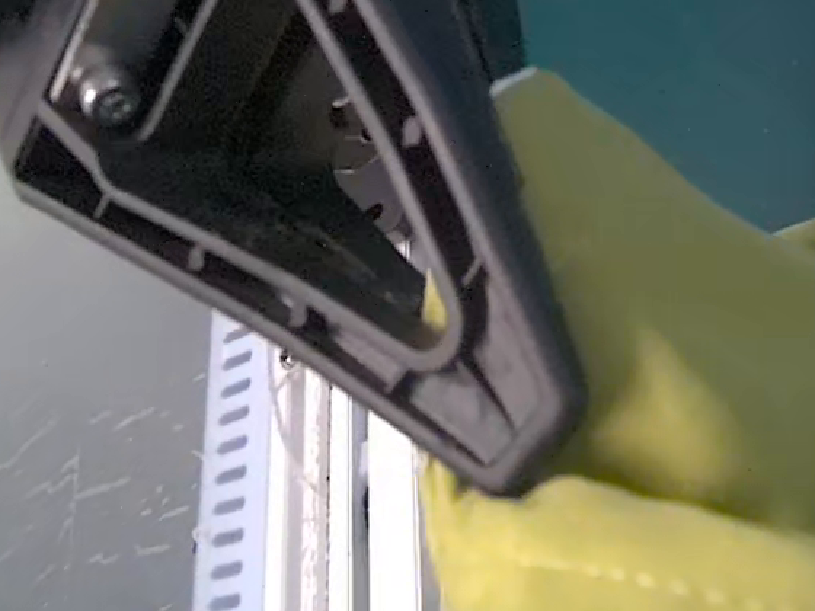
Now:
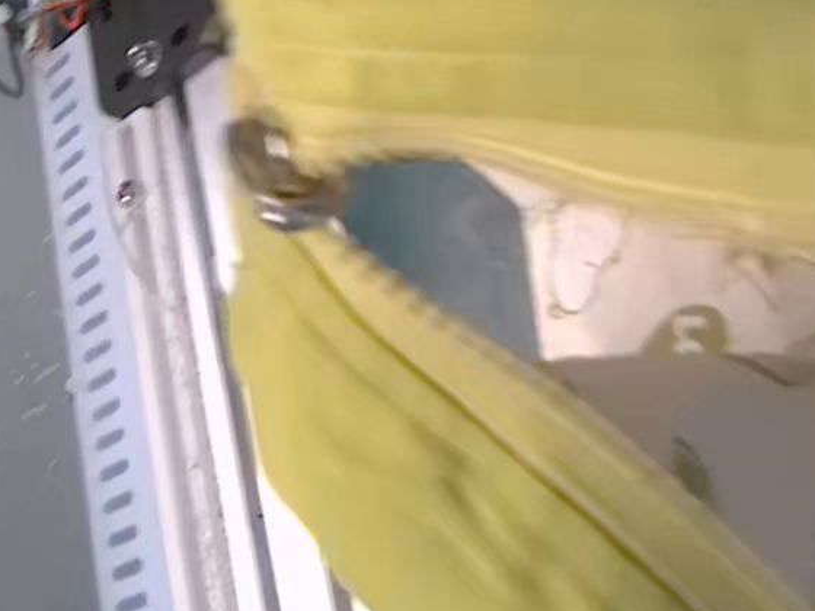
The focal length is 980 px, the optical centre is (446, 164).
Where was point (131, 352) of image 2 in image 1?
[264, 523]
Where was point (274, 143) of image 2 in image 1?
moved
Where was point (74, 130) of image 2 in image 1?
hidden
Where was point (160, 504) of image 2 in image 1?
out of view
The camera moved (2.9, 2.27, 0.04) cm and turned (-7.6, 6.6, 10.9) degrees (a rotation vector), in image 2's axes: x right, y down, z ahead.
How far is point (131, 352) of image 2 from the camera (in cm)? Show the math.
In image 1: (264, 523)
Lens distortion: small, but non-square pixels can throw off triangulation
Estimated depth ~ 36.8 cm
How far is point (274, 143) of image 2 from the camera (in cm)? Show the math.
In image 1: it moved, so can't triangulate
Estimated depth ~ 11.9 cm
